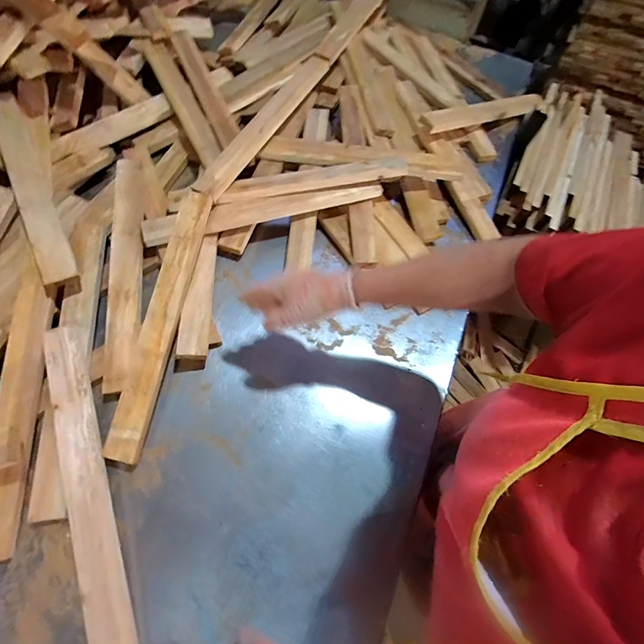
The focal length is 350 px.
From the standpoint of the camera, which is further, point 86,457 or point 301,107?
point 301,107

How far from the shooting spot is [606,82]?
167.8 centimetres

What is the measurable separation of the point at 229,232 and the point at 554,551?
2.269ft

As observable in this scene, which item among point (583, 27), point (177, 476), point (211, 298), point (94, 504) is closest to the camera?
point (94, 504)

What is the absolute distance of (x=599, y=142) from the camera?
1.074 metres

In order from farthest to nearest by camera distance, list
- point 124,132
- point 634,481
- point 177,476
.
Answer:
point 124,132 > point 177,476 > point 634,481

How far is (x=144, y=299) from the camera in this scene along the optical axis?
667 mm

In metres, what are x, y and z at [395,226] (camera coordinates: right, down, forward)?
(0.165, -0.216, 0.787)

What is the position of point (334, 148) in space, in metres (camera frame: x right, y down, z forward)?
(0.029, -0.400, 0.807)

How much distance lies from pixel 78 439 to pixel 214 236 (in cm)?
42.7

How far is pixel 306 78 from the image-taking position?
0.934 meters

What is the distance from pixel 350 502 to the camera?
0.558 metres

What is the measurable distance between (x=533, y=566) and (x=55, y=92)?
1.183m

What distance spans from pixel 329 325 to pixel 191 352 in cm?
26.0

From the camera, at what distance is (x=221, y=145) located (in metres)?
0.786

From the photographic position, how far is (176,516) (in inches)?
21.11

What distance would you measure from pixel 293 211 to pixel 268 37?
76.3cm

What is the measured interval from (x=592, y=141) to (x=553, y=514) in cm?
128.2

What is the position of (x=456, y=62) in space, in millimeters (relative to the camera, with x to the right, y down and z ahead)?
(452, -869, 1169)

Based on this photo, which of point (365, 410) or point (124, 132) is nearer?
point (365, 410)

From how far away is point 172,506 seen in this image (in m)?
0.541

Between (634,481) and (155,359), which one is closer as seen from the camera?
(634,481)

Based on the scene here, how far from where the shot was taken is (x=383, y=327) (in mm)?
701
